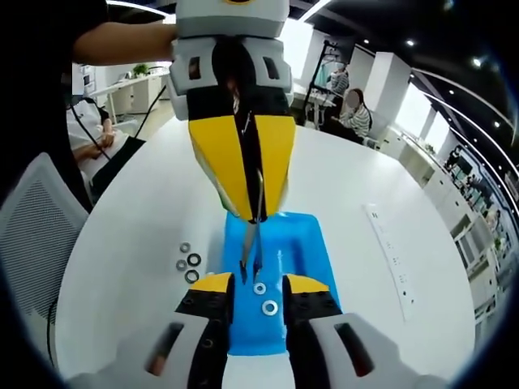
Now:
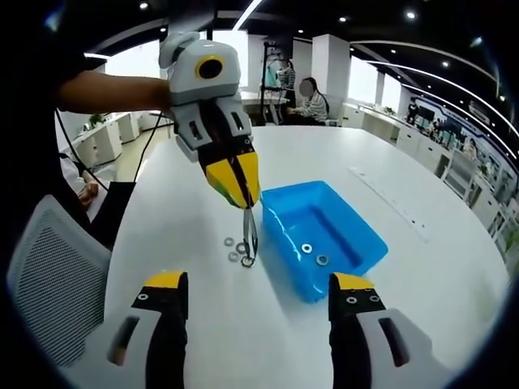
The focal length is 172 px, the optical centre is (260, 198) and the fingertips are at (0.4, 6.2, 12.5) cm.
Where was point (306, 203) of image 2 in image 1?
[289, 234]
